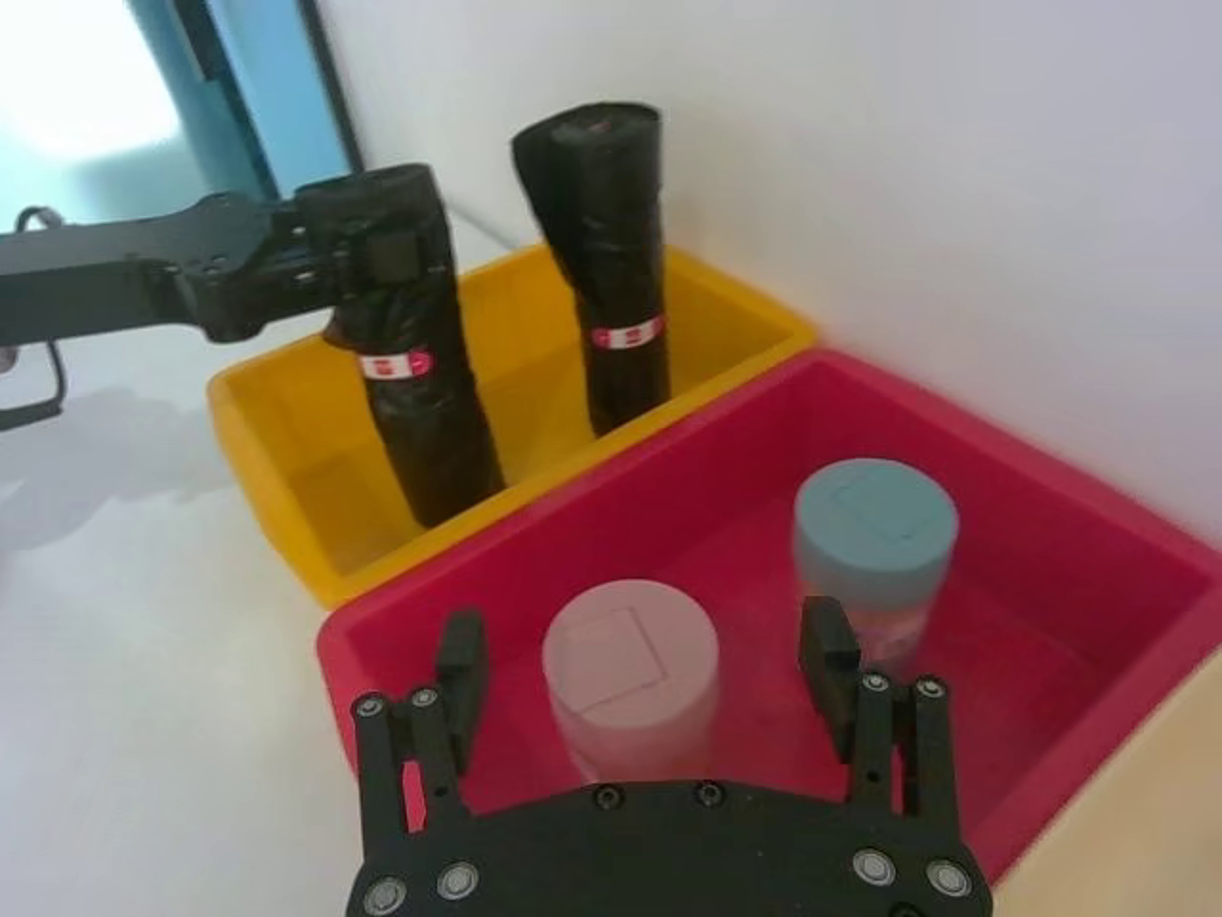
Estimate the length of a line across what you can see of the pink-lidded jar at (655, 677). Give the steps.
Actual size ≈ 4.6 cm
Edge pixels: (547, 683), (719, 675)
Size in pixels = √((719 − 547)² + (683 − 675)²) = 172 px
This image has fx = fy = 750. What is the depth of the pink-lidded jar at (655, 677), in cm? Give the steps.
Depth = focal length × actual size ÷ size in pixels = 750 × 4.6 ÷ 172 = 20.1 cm
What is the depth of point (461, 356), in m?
0.312
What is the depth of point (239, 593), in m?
0.344
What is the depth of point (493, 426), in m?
0.412
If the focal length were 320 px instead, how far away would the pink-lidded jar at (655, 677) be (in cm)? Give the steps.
Depth = focal length × actual size ÷ size in pixels = 320 × 4.6 ÷ 172 = 8.6 cm
